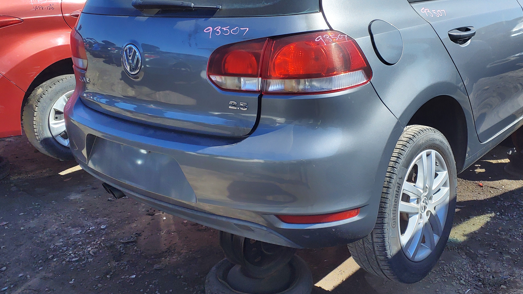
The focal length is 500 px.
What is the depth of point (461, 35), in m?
1.895
